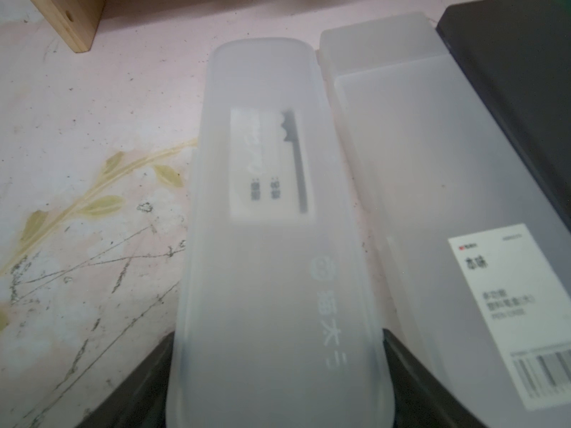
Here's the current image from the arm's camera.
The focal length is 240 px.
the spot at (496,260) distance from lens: 10.5 cm
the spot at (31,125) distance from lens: 17.7 cm
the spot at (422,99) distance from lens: 14.6 cm
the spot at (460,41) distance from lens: 15.4 cm
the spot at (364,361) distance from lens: 8.8 cm
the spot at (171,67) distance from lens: 19.3 cm
